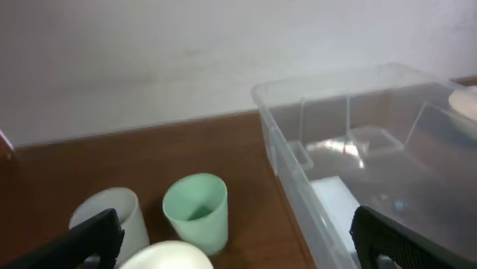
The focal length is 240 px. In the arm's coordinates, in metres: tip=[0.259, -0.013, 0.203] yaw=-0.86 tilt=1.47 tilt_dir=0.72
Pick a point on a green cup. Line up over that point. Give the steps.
Green cup: at (194, 202)
Where the gripper would land: below the picture
Gap right in the picture ≈ -0.081 m
Gap up in the picture ≈ 0.173 m
Picture right, in the arm's axes = (cos(yaw), sin(yaw)) = (cos(-0.86), sin(-0.86)) = (0.652, -0.758)
Picture up, in the arm's axes = (-sin(yaw), cos(yaw)) = (0.758, 0.652)
Move = gap right · picture right + gap up · picture up = -0.081 · (0.652, -0.758) + 0.173 · (0.758, 0.652) = (0.078, 0.174) m
New position = tip + move = (0.259, -0.013) + (0.078, 0.174) = (0.337, 0.161) m
Distance to move = √(0.078² + 0.174²) = 0.191 m
Already lined up (within 0.02 m)? 0.191 ≥ 0.02, so no
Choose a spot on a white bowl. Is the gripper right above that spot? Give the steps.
White bowl: at (169, 254)
Where the gripper would land: below the picture
Gap right in the picture ≈ -0.102 m
Gap up in the picture ≈ 0.104 m
Picture right, in the arm's axes = (cos(yaw), sin(yaw)) = (cos(-0.86), sin(-0.86)) = (0.652, -0.758)
Picture up, in the arm's axes = (-sin(yaw), cos(yaw)) = (0.758, 0.652)
Move = gap right · picture right + gap up · picture up = -0.102 · (0.652, -0.758) + 0.104 · (0.758, 0.652) = (0.012, 0.145) m
New position = tip + move = (0.259, -0.013) + (0.012, 0.145) = (0.271, 0.132) m
Distance to move = √(0.012² + 0.145²) = 0.145 m
Lined up (within 0.02 m)? 0.145 ≥ 0.02, so no
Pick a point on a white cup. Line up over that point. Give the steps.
White cup: at (118, 198)
Where the gripper would land: below the picture
Gap right in the picture ≈ -0.179 m
Gap up in the picture ≈ 0.166 m
Picture right, in the arm's axes = (cos(yaw), sin(yaw)) = (cos(-0.86), sin(-0.86)) = (0.652, -0.758)
Picture up, in the arm's axes = (-sin(yaw), cos(yaw)) = (0.758, 0.652)
Move = gap right · picture right + gap up · picture up = -0.179 · (0.652, -0.758) + 0.166 · (0.758, 0.652) = (0.009, 0.244) m
New position = tip + move = (0.259, -0.013) + (0.009, 0.244) = (0.268, 0.231) m
Distance to move = √(0.009² + 0.244²) = 0.244 m
Already lined up (within 0.02 m)? 0.244 ≥ 0.02, so no
